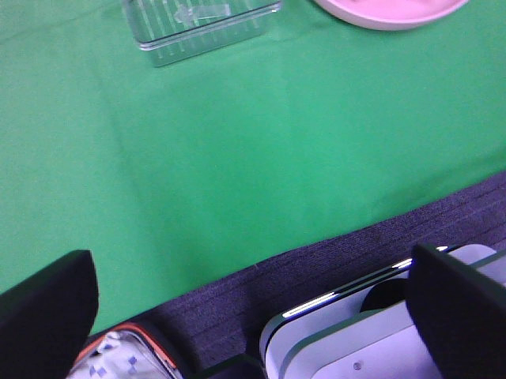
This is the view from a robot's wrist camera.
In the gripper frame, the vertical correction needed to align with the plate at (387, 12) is 0.083 metres up.
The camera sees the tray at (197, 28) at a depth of 0.339 metres.
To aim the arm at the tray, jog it 0.043 metres to the left and 0.068 metres up.
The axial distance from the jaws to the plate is 0.321 metres.
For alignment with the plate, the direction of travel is right.
